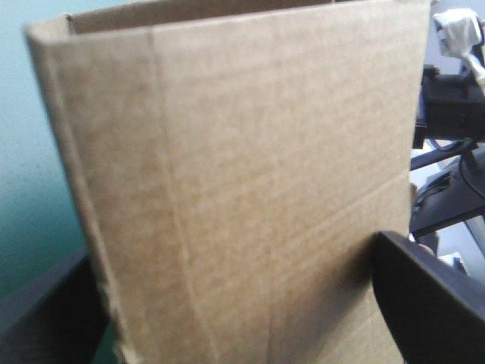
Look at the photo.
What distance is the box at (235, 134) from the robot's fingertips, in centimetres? 5.7 centimetres.
